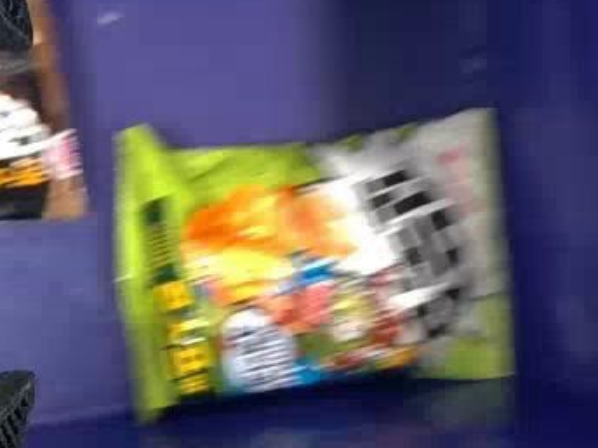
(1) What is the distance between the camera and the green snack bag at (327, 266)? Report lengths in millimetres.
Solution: About 389 mm.
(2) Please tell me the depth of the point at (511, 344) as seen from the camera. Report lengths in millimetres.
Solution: Close to 427 mm.
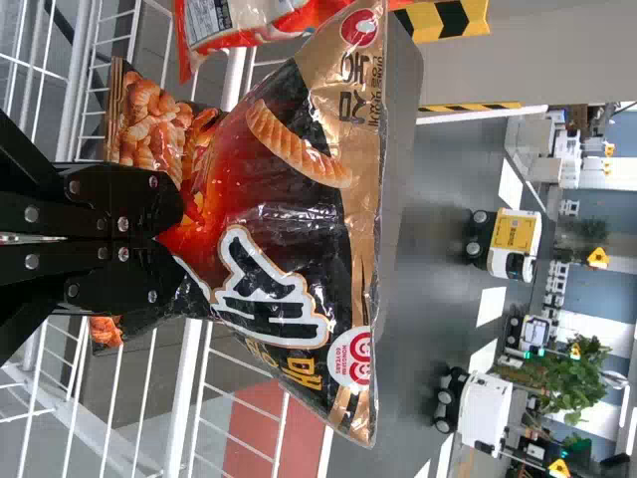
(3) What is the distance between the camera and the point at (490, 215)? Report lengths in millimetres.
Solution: About 4223 mm.
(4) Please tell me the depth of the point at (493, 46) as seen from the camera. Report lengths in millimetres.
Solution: Close to 1408 mm.
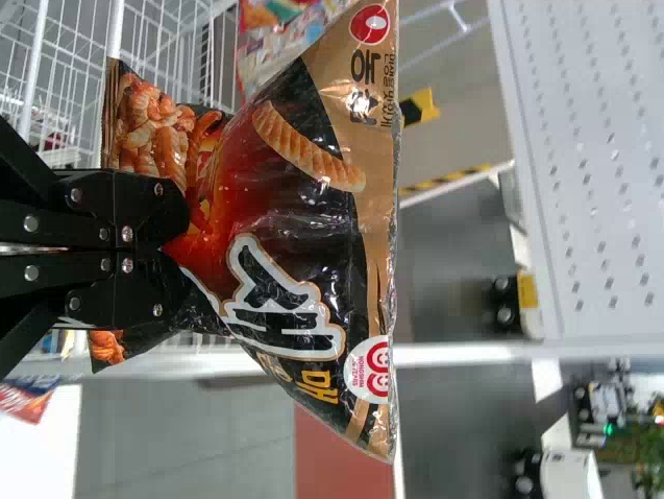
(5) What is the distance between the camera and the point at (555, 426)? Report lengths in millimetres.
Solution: About 5249 mm.
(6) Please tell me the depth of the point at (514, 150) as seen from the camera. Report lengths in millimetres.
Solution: Close to 414 mm.
